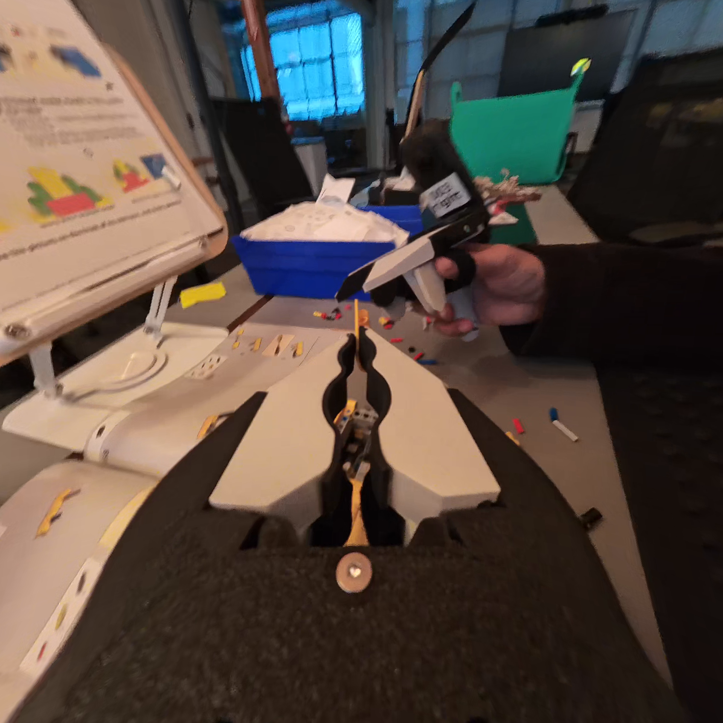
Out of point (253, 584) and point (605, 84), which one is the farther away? point (605, 84)
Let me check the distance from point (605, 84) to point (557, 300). 261.1 inches
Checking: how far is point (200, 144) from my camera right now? 167.1 inches
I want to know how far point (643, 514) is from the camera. 8.0 inches
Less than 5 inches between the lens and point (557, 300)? no
